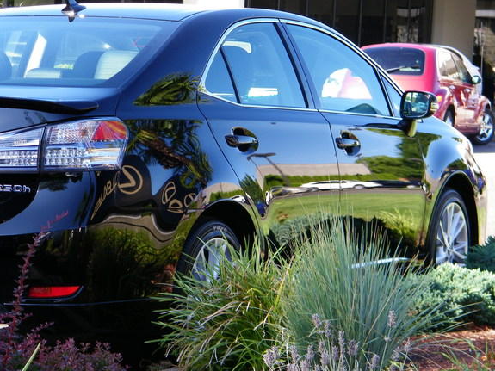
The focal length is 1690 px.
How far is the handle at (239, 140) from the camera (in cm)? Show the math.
Edge pixels: (225, 140), (258, 142)
Physical span ≈ 12.6 cm
Span in pixels = sqrt((258 - 225)^2 + (142 - 140)^2) = 33 px
Distance from the camera = focal length * physical span / span in pixels = 1690 * 12.6 / 33 = 645.3 cm
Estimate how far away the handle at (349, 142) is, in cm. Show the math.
Edge pixels: (336, 143), (359, 143)
Physical span ≈ 10.4 cm
Span in pixels = 359 - 336 = 23 px
Distance from the camera = focal length * physical span / span in pixels = 1690 * 10.4 / 23 = 764.2 cm
